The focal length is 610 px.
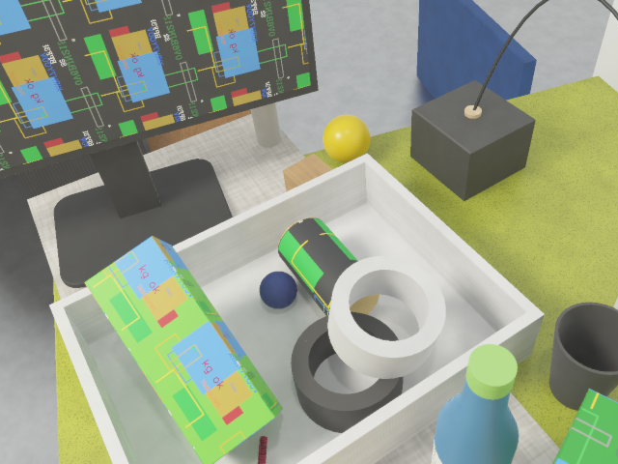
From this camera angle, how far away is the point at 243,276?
742 mm

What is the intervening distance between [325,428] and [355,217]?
290 mm

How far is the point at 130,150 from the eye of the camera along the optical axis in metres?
0.755

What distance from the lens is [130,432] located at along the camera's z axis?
62.0 centimetres

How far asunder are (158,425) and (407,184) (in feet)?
1.434

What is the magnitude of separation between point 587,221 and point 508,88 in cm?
113.1

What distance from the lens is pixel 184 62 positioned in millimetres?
690

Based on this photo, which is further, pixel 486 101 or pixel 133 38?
pixel 486 101

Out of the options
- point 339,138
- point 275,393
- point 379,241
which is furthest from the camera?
point 339,138

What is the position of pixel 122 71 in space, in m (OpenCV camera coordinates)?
(-0.201, -0.173, 0.673)

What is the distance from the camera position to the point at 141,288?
559mm

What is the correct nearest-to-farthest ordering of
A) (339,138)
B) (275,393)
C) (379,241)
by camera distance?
(275,393), (379,241), (339,138)

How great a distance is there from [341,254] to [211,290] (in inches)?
6.69

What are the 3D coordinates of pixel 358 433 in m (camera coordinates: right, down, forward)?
(0.042, 0.171, 0.519)

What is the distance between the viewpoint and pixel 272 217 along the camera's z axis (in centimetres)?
72.9

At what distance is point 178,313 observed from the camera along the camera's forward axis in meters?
0.554

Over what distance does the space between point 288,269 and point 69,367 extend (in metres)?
0.265

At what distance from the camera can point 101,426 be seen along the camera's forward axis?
1.801 feet

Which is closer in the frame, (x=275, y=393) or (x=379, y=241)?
(x=275, y=393)

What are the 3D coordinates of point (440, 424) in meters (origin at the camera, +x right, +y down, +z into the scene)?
(0.096, 0.141, 0.443)

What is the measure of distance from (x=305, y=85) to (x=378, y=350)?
37.0 centimetres

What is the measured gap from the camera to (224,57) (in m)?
0.701
